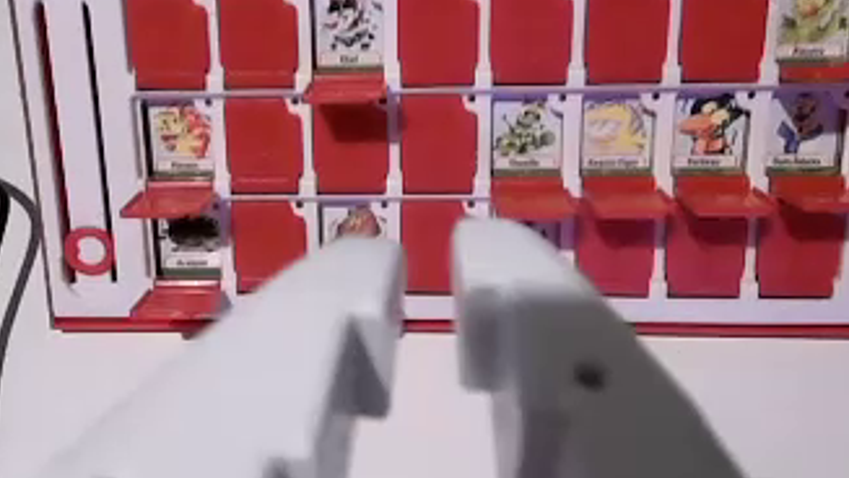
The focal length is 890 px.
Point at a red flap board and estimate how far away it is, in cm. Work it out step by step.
Pixel: (255, 19)
Edges: (219, 36), (297, 36)
Apparent size = 297 − 219 = 78 px
Actual size ≈ 2.7 cm
Distance from the camera = focal length × actual size ÷ apparent size = 890 × 2.7 ÷ 78 = 30.8 cm
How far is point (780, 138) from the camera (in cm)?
31.2
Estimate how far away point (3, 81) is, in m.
0.420
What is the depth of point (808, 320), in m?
0.326
